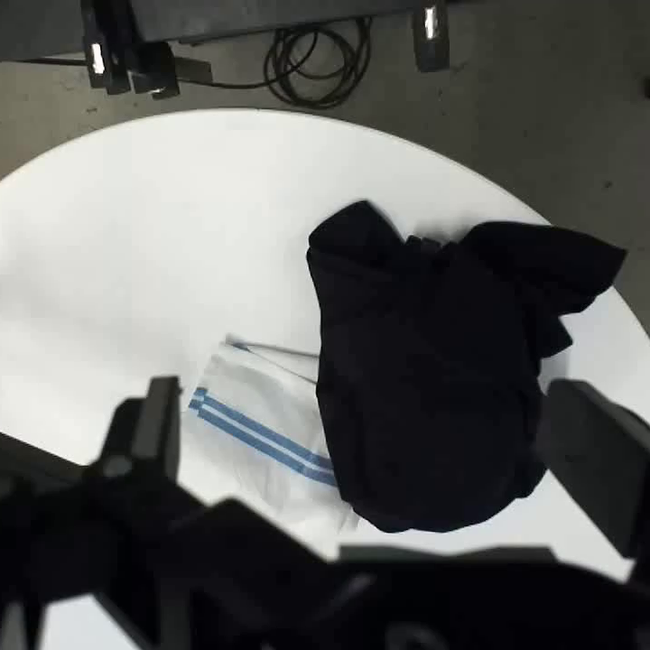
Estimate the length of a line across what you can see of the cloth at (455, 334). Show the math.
Actual size ≈ 27.6 cm
Edges: (430, 531), (469, 229)
Size in the image = √((469 - 430)² + (531 - 229)²) = 305 px
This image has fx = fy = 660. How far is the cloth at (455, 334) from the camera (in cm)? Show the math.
Depth = focal length × actual size / size in the image = 660 × 27.6 / 305 = 59.7 cm
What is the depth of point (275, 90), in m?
1.295
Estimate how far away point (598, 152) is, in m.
1.208
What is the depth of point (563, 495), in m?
0.659
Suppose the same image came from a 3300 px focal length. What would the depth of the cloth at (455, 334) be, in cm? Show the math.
Depth = focal length × actual size / size in the image = 3300 × 27.6 / 305 = 298.6 cm
